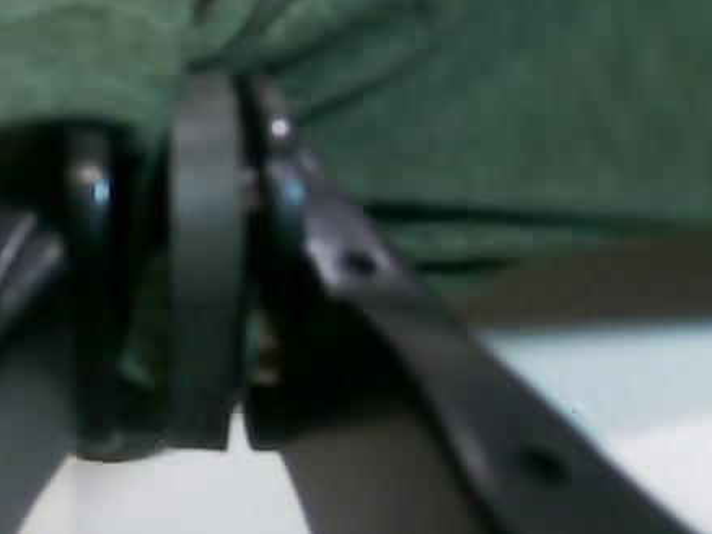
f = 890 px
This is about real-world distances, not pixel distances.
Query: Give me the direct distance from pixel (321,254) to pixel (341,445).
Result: The distance is about 18 mm.
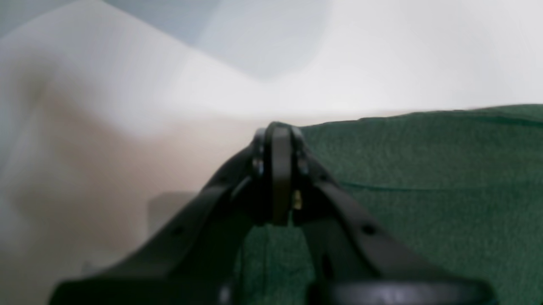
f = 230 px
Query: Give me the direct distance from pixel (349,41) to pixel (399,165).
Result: The distance is about 98 mm.
